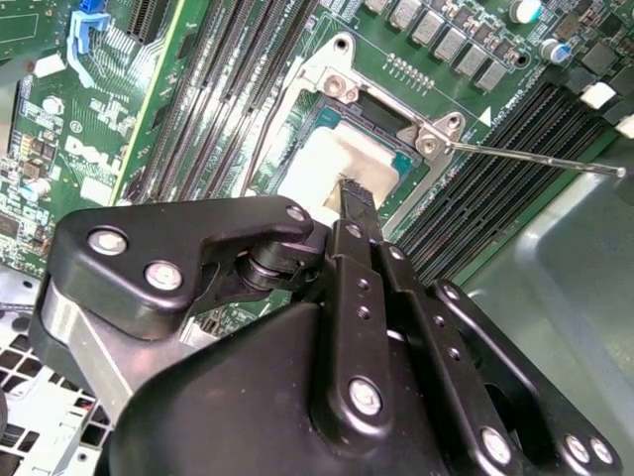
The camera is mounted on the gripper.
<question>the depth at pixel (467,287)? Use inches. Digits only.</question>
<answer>8.1</answer>
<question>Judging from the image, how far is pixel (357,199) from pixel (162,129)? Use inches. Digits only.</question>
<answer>3.4</answer>
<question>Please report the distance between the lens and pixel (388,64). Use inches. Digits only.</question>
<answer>6.0</answer>
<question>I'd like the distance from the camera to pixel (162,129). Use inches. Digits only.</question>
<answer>6.5</answer>
